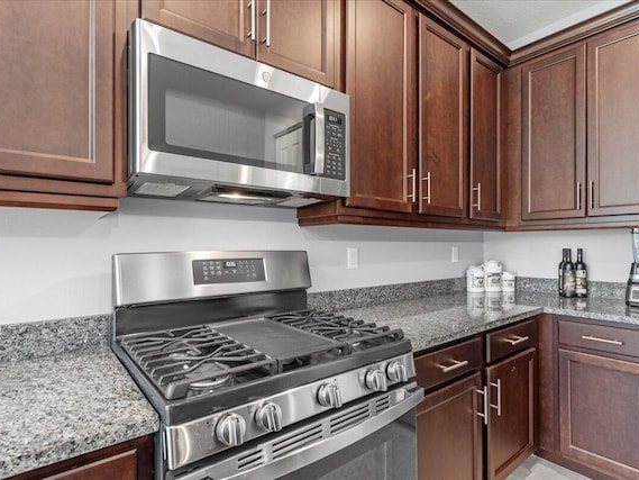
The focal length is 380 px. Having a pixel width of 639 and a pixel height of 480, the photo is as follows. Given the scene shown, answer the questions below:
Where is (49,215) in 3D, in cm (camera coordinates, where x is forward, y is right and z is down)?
(123, -85, -8)

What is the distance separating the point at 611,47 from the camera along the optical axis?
203 cm

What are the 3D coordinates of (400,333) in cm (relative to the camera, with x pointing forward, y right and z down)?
(130, 28, 32)

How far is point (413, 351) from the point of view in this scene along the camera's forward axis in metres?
1.34

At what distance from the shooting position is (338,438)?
3.35ft

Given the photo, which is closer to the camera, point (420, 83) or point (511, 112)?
point (420, 83)

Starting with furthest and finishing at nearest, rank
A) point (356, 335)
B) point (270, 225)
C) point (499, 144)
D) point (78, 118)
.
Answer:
point (499, 144) > point (270, 225) > point (356, 335) > point (78, 118)

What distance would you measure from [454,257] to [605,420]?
120 centimetres

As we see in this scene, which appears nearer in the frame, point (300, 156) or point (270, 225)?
point (300, 156)

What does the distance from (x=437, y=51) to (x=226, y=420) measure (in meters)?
1.94

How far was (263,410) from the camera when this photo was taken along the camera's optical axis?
0.88 metres

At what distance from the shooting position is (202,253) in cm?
146

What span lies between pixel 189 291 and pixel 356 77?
1.09 meters

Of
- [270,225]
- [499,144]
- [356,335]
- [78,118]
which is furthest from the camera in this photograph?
[499,144]

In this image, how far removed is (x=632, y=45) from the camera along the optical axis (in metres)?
1.96

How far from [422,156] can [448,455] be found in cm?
131

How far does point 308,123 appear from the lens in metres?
1.41

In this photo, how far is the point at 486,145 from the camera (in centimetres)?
227

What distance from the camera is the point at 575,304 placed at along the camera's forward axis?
2115 millimetres

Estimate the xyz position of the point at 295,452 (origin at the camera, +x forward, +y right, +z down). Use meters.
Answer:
(0.94, -0.06, 0.52)

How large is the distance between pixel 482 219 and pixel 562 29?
4.12ft

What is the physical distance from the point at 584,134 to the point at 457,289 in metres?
1.19
